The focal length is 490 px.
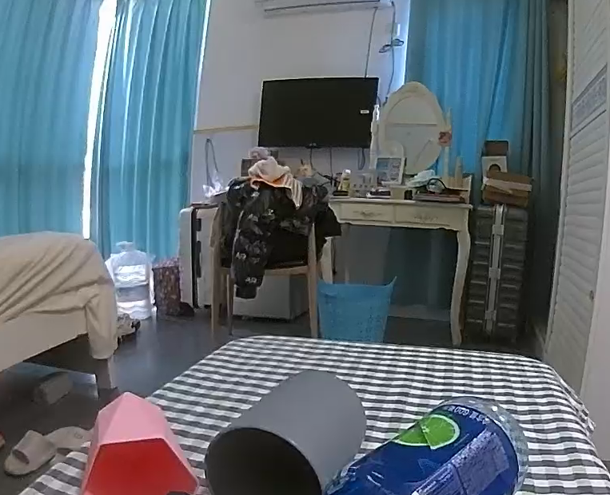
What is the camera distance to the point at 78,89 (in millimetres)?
3479

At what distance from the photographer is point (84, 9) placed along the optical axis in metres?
3.364

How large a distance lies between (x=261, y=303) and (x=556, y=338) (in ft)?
5.495

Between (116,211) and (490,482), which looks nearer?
(490,482)

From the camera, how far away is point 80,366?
1750 millimetres

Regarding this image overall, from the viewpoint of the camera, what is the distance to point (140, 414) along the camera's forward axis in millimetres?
275

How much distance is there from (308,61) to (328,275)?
143.1cm

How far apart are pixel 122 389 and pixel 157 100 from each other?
8.040 feet

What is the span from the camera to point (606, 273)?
44.15 inches

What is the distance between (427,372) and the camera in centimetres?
50.2

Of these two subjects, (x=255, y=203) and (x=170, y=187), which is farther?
(x=170, y=187)

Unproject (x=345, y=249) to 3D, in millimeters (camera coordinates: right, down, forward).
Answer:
(240, 12, 2929)

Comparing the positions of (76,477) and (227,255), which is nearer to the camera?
(76,477)

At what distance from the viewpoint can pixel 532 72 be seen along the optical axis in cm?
250.8

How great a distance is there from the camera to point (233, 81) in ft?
10.639

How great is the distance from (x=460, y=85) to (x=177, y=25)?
2175 millimetres

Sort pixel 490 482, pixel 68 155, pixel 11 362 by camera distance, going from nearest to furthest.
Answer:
pixel 490 482 → pixel 11 362 → pixel 68 155

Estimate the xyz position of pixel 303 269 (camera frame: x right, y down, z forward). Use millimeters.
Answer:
(-7, 94, 2145)

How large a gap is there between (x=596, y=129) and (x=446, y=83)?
155.1 cm

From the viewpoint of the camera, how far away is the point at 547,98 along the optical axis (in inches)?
97.38

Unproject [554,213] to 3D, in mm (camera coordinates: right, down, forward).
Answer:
(1252, -217, 2303)

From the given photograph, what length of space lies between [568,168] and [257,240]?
1.291 metres

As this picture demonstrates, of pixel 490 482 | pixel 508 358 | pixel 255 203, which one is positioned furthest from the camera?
pixel 255 203
